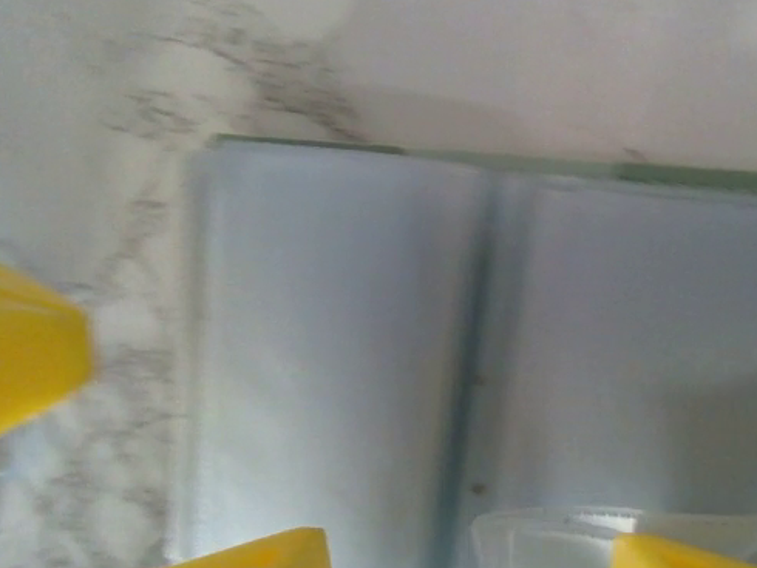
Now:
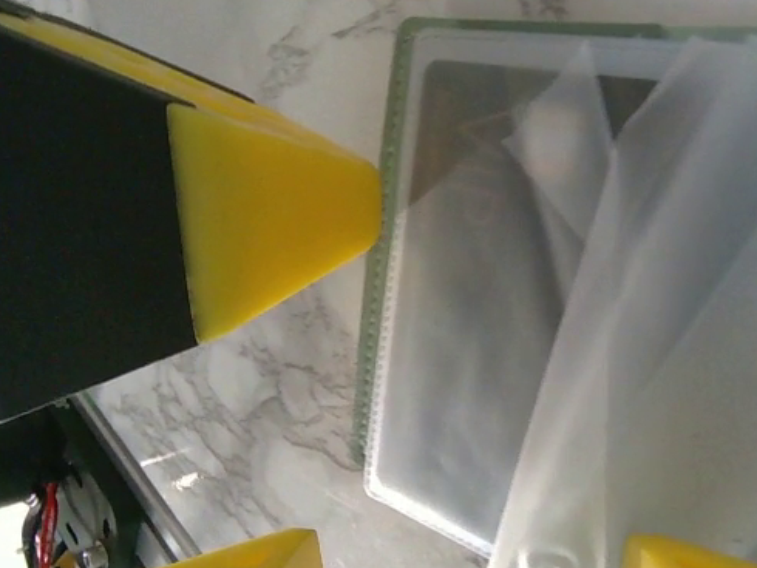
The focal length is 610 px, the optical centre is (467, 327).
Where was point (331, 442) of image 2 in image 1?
out of view
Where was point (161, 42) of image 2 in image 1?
[30, 209]
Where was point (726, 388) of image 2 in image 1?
[539, 451]
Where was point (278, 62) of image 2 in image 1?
[137, 215]
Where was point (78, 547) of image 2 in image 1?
out of view
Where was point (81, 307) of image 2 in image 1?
out of view
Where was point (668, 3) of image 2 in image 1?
[445, 134]
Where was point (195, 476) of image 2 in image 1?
out of view
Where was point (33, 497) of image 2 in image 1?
out of view
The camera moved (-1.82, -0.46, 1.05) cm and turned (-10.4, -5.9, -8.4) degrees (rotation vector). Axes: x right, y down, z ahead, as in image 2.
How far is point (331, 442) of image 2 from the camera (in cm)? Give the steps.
Match in image 1: out of view, so can't triangulate
Estimated depth ≈ 17.2 cm
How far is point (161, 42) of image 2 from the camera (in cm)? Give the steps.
Match in image 1: (30, 209)
Lens distortion: small
With the camera's turn undone = (30, 209) rotated by (10.4, 5.9, 8.4) degrees = (125, 41)
Parallax in x = 125 - 161 = -36 px
Pixels from centre = 125 - 467 = -342 px
Depth = (focal length × move right - pixels from centre × move ahead) / parallax = (610 × (-1.82) - (-342) × 1.05) / (-36) = (-1110.2 - (-359.1)) / (-36) = -751.1 / (-36) = 20.9 cm
